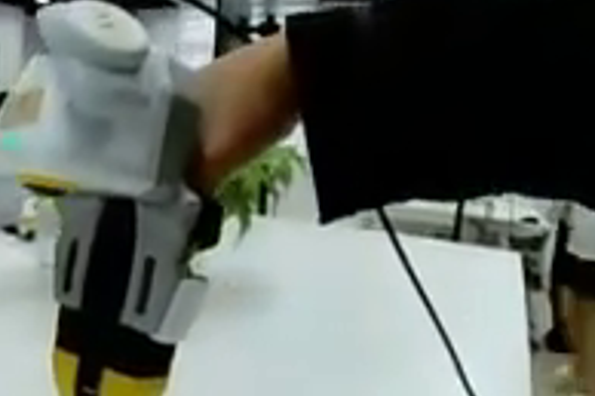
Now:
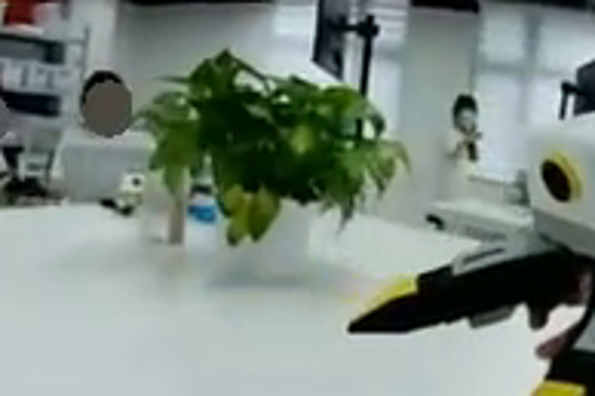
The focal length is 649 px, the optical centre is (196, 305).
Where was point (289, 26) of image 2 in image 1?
[192, 30]
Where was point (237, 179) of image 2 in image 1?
hidden
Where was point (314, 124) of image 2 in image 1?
hidden
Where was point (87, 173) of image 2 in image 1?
out of view
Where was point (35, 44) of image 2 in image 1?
out of view
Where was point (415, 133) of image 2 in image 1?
hidden
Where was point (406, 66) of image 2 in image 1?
hidden
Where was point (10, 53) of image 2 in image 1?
out of view
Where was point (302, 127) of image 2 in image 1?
hidden
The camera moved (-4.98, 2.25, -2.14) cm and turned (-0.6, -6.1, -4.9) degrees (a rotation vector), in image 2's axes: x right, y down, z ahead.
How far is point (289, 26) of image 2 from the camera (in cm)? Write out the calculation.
Same point in image 1: (192, 30)
Lens distortion: too large to triangulate
Depth: about 551.8 cm
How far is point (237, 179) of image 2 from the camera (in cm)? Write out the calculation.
Same point in image 1: hidden, so can't triangulate
Depth: about 88.8 cm
